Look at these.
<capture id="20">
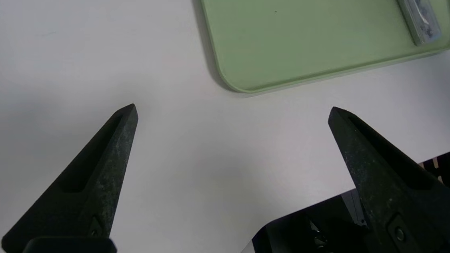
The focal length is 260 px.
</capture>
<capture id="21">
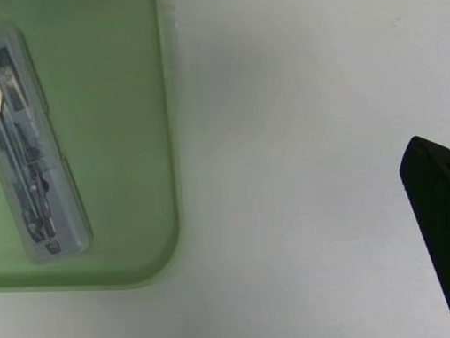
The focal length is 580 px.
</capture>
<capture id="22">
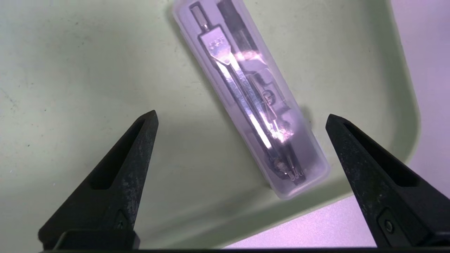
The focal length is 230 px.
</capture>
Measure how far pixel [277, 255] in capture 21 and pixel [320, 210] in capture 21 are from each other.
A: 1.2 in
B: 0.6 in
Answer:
A: 1.2 in
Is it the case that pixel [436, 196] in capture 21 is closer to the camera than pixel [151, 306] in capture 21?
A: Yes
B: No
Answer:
A: Yes
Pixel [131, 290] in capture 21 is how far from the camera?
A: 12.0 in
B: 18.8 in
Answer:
A: 12.0 in
